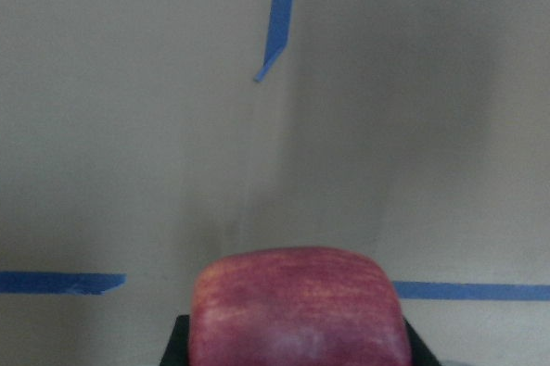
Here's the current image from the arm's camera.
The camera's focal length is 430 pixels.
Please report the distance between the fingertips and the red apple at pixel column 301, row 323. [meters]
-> 0.013 meters
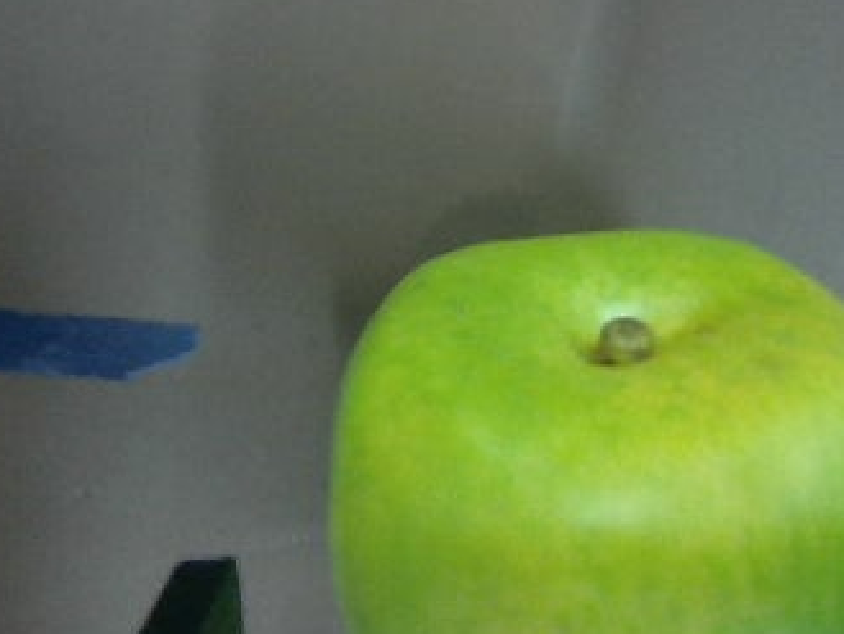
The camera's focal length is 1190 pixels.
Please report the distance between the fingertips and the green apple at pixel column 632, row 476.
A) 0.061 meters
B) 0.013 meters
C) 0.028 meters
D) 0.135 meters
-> C
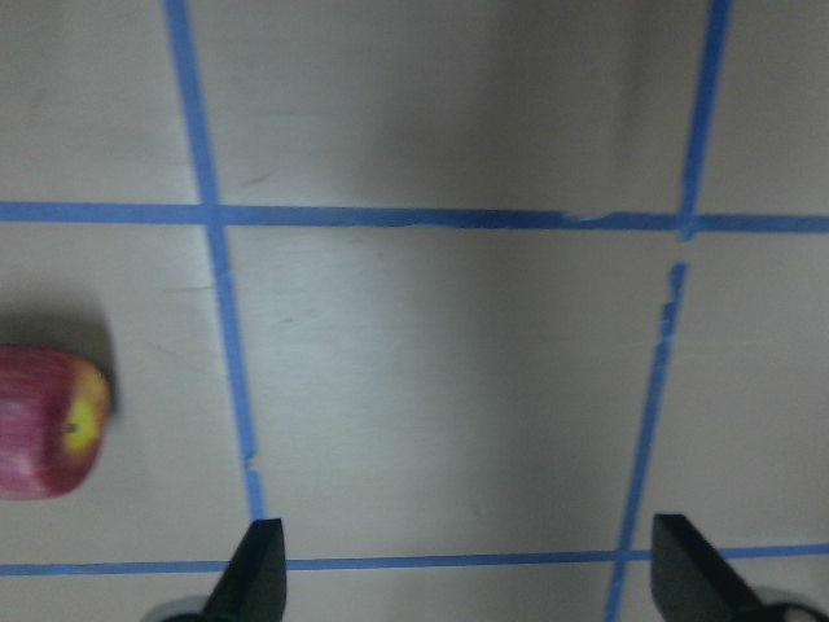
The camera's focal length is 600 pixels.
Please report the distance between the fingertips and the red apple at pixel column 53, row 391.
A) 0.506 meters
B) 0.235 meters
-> B
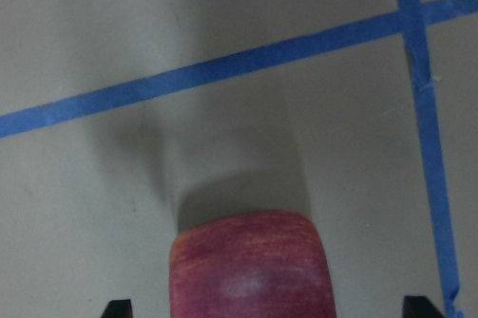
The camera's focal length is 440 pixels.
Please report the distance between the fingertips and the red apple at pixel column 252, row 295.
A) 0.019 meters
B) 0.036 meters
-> A
